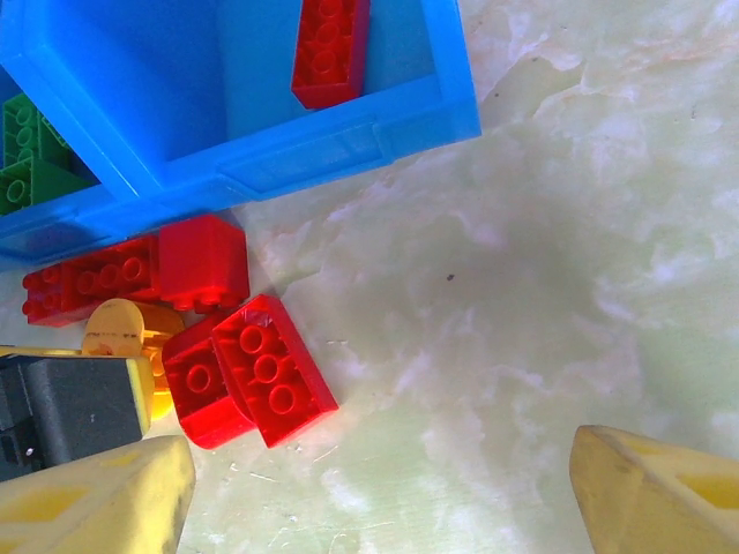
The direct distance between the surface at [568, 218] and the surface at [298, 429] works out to 0.153m.
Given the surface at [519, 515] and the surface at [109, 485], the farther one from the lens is the surface at [519, 515].
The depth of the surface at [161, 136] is 0.205m.
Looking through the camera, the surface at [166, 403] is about 0.235m away.
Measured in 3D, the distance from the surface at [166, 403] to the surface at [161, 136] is 0.135m.
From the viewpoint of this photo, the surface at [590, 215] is 0.199m away.
